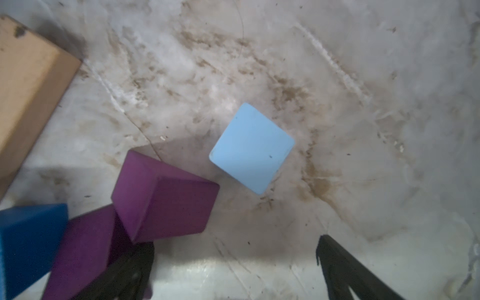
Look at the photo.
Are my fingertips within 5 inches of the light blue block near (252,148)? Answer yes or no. Yes.
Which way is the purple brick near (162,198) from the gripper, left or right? Left.
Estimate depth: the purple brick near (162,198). 3.2 inches.
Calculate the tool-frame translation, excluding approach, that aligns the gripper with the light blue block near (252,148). Right 0.3 inches, then up 2.1 inches.
